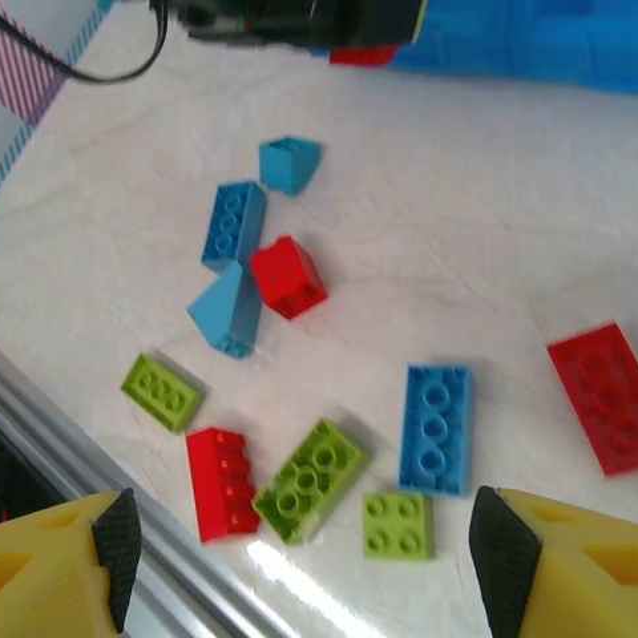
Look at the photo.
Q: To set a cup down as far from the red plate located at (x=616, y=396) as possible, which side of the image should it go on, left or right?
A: left
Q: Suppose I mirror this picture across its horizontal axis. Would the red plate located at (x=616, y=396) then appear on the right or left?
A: right
